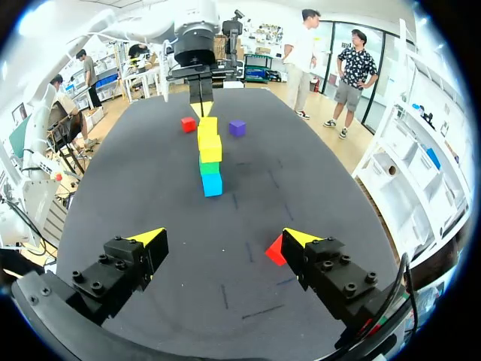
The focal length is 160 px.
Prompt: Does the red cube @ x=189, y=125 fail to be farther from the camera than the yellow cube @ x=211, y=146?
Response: no

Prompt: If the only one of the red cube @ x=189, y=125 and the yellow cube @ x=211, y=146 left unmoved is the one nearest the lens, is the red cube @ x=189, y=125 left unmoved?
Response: no

